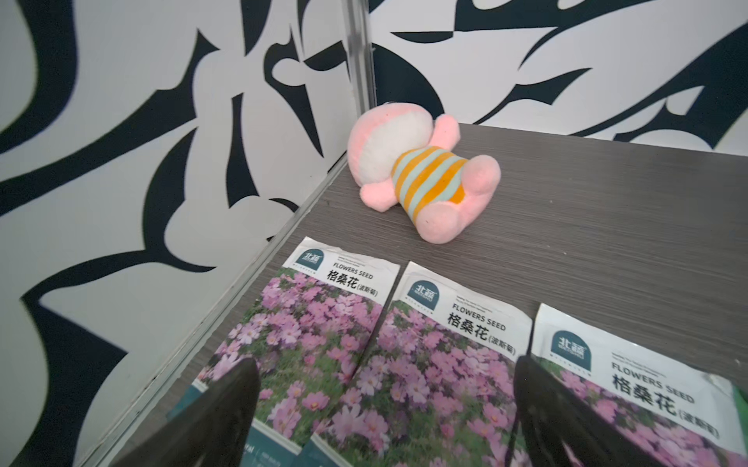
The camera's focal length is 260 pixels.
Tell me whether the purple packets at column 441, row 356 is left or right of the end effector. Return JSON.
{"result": "right"}
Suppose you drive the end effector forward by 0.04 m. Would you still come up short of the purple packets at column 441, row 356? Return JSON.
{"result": true}
